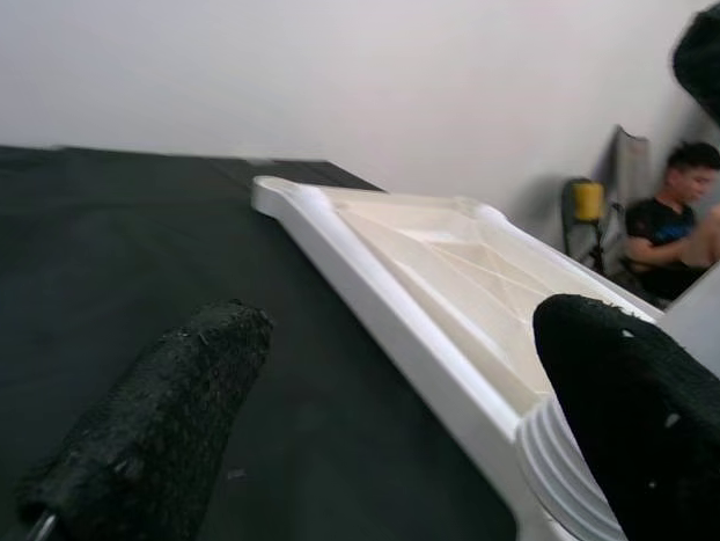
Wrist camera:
Which sits in front relative to the camera, point (x=43, y=297) or point (x=161, y=472)? Tell me briefly.
Answer:
Weighing point (x=43, y=297) against point (x=161, y=472) for camera distance, the nearer is point (x=161, y=472).
Which sits in front relative to the camera, point (x=394, y=35) or point (x=438, y=210)? Tell me briefly.
Answer:
Weighing point (x=394, y=35) against point (x=438, y=210) for camera distance, the nearer is point (x=438, y=210).
Which sits in front relative to the camera, point (x=188, y=516) or point (x=409, y=29)? Tell me briefly.
Answer:
Weighing point (x=188, y=516) against point (x=409, y=29) for camera distance, the nearer is point (x=188, y=516).
